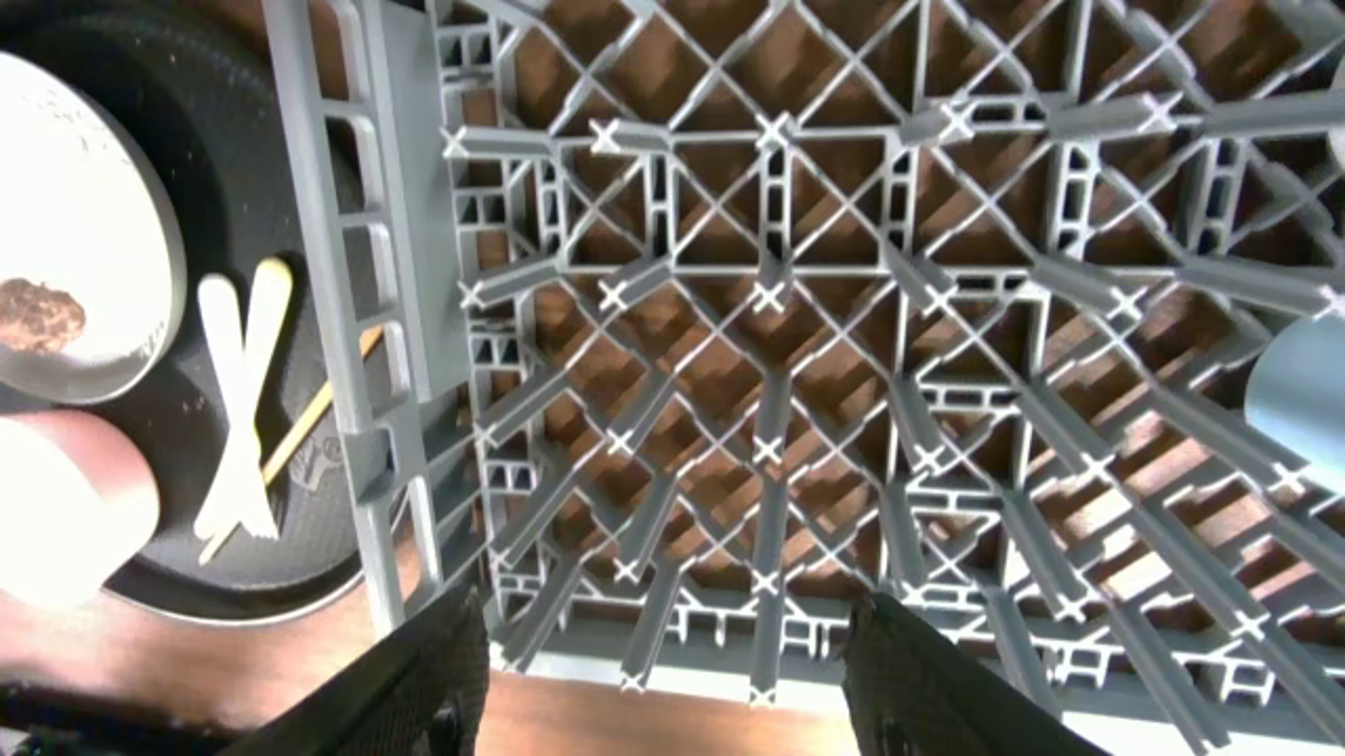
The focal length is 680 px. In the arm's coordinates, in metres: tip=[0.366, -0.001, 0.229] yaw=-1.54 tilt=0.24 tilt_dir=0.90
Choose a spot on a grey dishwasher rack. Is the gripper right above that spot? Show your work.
Grey dishwasher rack: at (768, 295)
Spot straight below the gripper: (764, 319)
Error right in the picture: about 0.005 m
Error up in the picture: about 0.023 m
Picture right, in the arm's axes = (cos(yaw), sin(yaw)) = (cos(-1.54), sin(-1.54)) = (0.031, -1.000)
Picture up, in the arm's axes = (-sin(yaw), cos(yaw)) = (1.000, 0.031)
Move = error right * picture right + error up * picture up = 0.005 * (0.031, -1.000) + 0.023 * (1.000, 0.031) = (0.023, -0.004) m
Goal = tip + move = (0.366, -0.001) + (0.023, -0.004) = (0.389, -0.005) m
Distance to move = sqrt(0.023^2 + (-0.004)^2) = 0.023 m
Lined up (within 0.02 m)? 0.023 >= 0.02, so no
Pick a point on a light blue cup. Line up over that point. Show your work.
Light blue cup: at (1304, 400)
Spot straight below the gripper: (764, 319)
Error right in the picture: about 0.195 m
Error up in the picture: about -0.012 m
Picture right, in the arm's axes = (cos(yaw), sin(yaw)) = (cos(-1.54), sin(-1.54)) = (0.031, -1.000)
Picture up, in the arm's axes = (-sin(yaw), cos(yaw)) = (1.000, 0.031)
Move = error right * picture right + error up * picture up = 0.195 * (0.031, -1.000) + (-0.012) * (1.000, 0.031) = (-0.006, -0.195) m
Goal = tip + move = (0.366, -0.001) + (-0.006, -0.195) = (0.360, -0.196) m
Distance to move = sqrt((-0.006)^2 + (-0.195)^2) = 0.195 m
Already lined up (within 0.02 m)? 0.195 >= 0.02, so no
